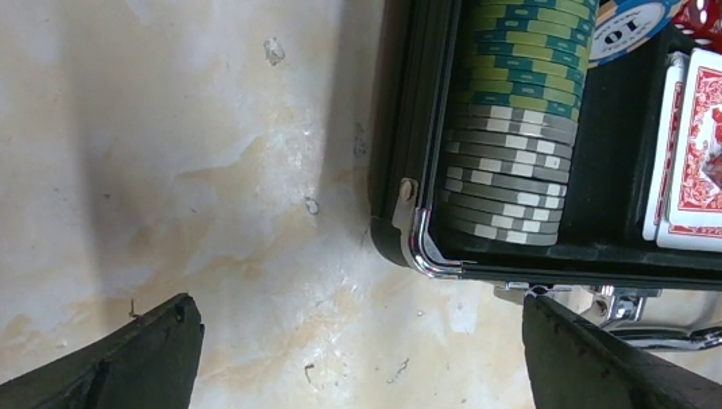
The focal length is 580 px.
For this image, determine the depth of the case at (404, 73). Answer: It's about 0.172 m away.
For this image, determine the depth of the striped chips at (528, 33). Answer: It's about 0.157 m away.
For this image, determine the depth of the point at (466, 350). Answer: It's about 0.218 m away.
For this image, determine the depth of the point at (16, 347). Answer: It's about 0.149 m away.
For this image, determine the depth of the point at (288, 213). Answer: It's about 0.179 m away.
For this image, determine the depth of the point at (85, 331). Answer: It's about 0.157 m away.
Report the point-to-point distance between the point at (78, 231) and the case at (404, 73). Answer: Close to 0.100 m.
